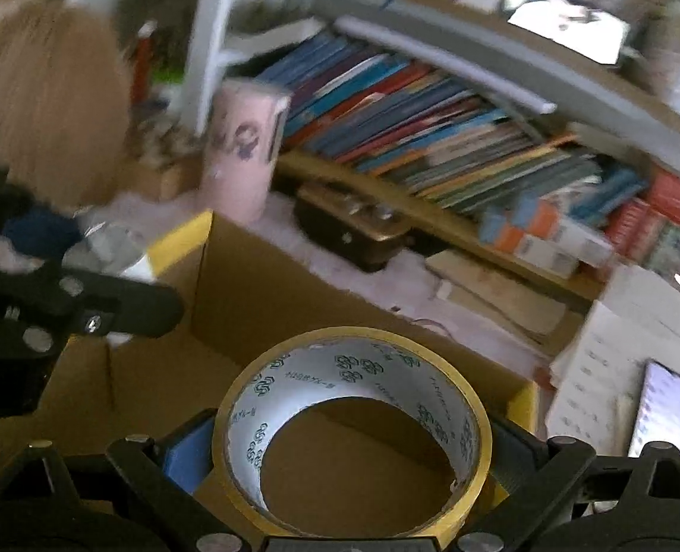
> camera to the yellow tape roll located at [353, 373] distance pls
Give it in meters. Format: JSON
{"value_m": 0.153}
> How far from the yellow tape roll located at [353, 373] is the furry tan animal located at [27, 76]? Give it in meters. Format: JSON
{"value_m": 0.445}
> whether the point at [574, 107] is farther from the viewer than the furry tan animal located at [27, 76]
Format: JSON
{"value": true}
> Need to know if the point at [493, 395] is further from the camera than the point at [299, 164]. Format: JSON
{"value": false}
> Distance of the point at [239, 249] relative to the point at [159, 514]? Give it in meters. Format: JSON
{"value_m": 0.233}
